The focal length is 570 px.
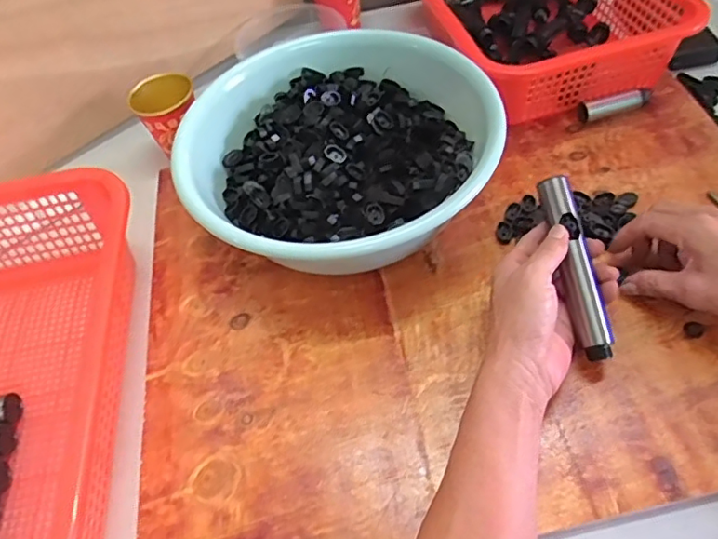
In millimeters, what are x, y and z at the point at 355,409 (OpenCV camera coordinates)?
(-2, 113, 467)

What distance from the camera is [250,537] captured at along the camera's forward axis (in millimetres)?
418

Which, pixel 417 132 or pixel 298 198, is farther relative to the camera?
pixel 417 132

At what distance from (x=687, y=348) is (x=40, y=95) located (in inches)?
27.86

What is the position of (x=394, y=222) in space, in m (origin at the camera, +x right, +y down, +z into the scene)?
(0.032, -0.042, 0.493)

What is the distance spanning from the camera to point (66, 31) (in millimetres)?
624

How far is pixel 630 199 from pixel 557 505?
29.9 centimetres

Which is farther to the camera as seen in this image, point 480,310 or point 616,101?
point 616,101

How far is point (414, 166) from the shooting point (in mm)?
533

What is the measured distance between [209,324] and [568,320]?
31.5cm

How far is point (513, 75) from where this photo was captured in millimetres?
549

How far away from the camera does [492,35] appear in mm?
689

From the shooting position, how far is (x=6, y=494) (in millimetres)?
469

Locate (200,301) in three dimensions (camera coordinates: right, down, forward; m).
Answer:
(-0.149, 0.029, 0.543)

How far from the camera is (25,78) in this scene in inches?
24.72

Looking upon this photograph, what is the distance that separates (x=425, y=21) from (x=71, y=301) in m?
0.582

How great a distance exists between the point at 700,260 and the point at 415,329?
9.15 inches

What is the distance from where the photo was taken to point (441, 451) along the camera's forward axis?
1.441 feet

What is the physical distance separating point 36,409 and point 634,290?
530mm

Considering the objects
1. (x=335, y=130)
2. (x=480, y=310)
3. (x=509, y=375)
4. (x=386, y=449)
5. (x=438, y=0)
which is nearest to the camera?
(x=509, y=375)

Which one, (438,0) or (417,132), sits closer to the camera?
(417,132)

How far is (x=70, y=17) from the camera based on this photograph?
0.620 m

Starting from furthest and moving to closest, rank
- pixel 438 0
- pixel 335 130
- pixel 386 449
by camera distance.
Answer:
pixel 438 0
pixel 335 130
pixel 386 449
